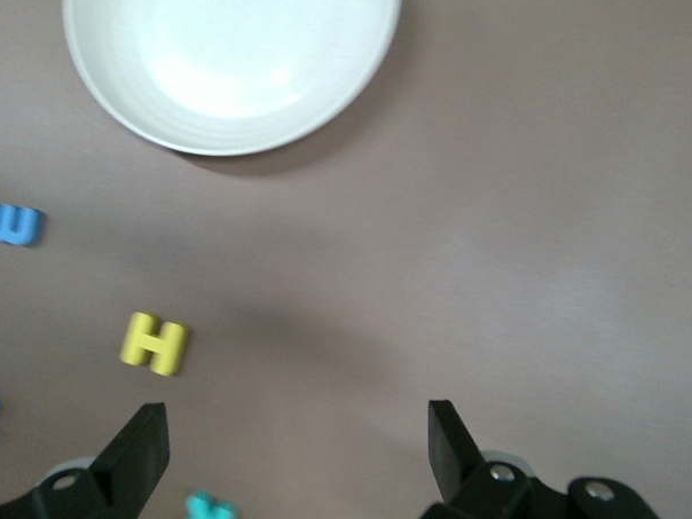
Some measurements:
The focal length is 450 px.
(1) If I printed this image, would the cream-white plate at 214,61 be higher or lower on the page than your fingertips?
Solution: The cream-white plate at 214,61 is higher in the image.
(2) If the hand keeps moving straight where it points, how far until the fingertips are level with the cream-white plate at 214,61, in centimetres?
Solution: The cream-white plate at 214,61 is 13.6 cm ahead.
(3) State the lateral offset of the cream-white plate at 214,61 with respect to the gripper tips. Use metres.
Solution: That's 0.060 m left.
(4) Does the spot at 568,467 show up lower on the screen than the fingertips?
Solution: Yes.
